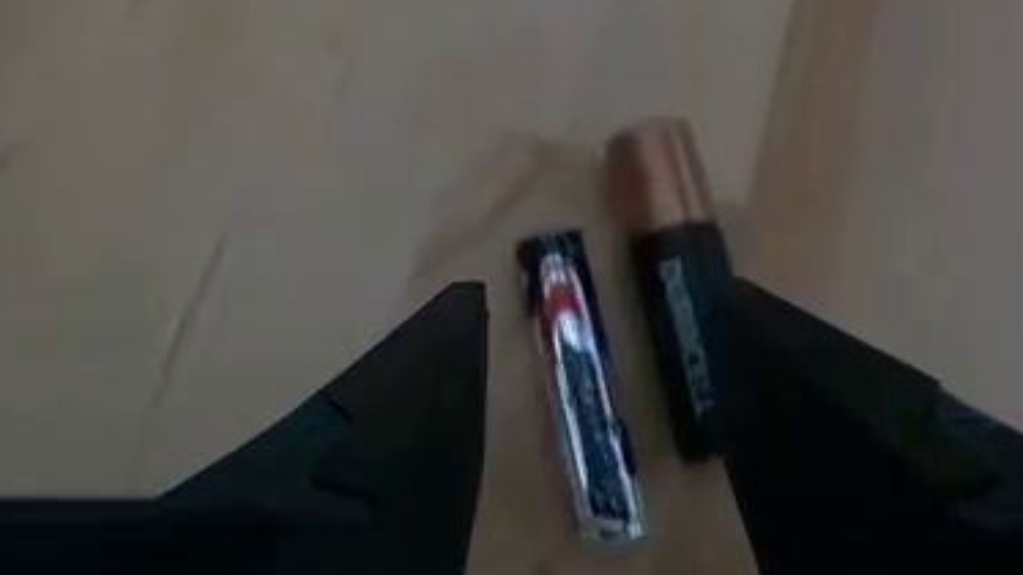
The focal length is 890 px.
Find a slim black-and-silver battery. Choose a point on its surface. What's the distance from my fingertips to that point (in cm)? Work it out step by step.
Where the fingertips would meet: at (589, 313), depth ≈ 10.9 cm
Slim black-and-silver battery: at (553, 253), depth ≈ 12.9 cm
Forward = object depth − fingertip depth = 12.9 − 10.9 = 2.0 cm
Right of the fingertips ≈ -0.3 cm
Down from the fingertips ≈ -0.5 cm
Distance = √(forward² + right² + down²) = √(2.0² + (-0.3)² + (-0.5)²) = 2.1 cm
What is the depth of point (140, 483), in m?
0.122
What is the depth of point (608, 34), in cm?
15.1
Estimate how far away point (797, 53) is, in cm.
15.2
